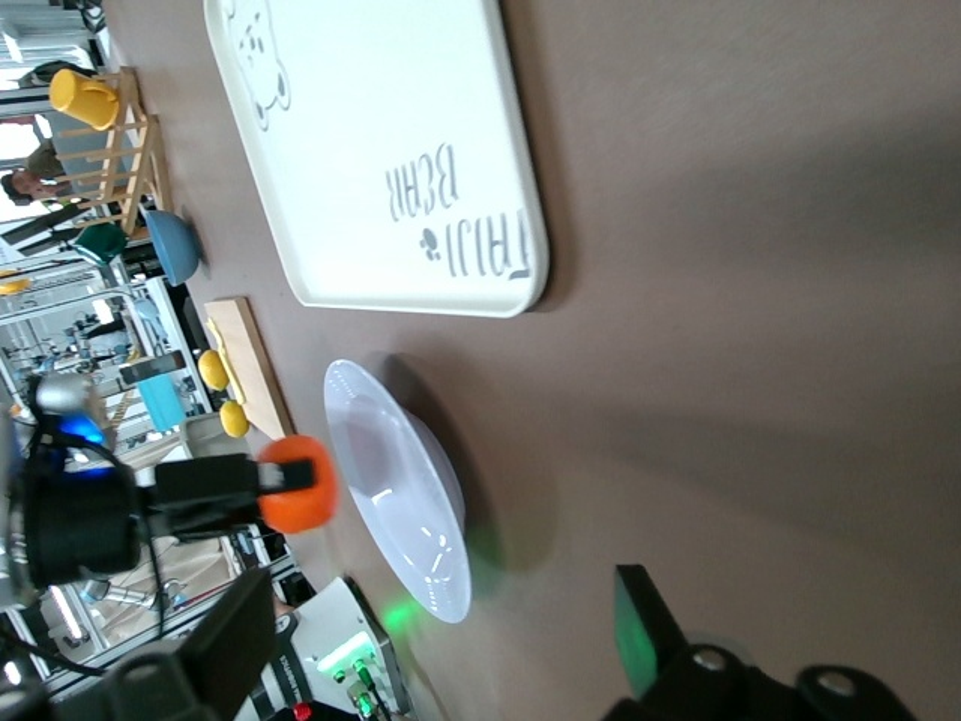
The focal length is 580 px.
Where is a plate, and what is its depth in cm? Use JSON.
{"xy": [398, 490], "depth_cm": 51.2}
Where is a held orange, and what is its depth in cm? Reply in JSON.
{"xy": [308, 512], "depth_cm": 45.4}
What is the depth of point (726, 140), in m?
0.171
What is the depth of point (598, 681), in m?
0.353
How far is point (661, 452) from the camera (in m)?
0.240
